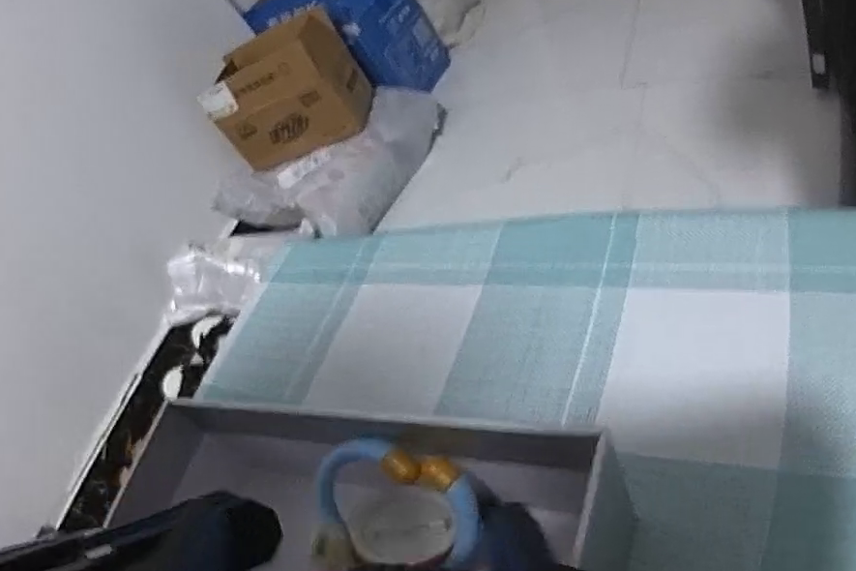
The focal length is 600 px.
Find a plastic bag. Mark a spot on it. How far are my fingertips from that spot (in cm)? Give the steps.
Where the fingertips would meet: at (363, 522), depth ≈ 12.9 cm
Plastic bag: at (344, 187), depth ≈ 102.9 cm
Ahead = object depth − fingertip depth = 102.9 − 12.9 = 90.0 cm
Right of the fingertips ≈ -2.5 cm
Down from the fingertips ≈ -34.0 cm
Distance = √(ahead² + right² + down²) = √(90.0² + (-2.5)² + (-34.0)²) = 96.2 cm
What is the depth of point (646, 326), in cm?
21.6
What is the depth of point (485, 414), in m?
0.236
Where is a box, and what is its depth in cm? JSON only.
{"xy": [291, 91], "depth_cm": 101.3}
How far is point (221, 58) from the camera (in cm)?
115.4
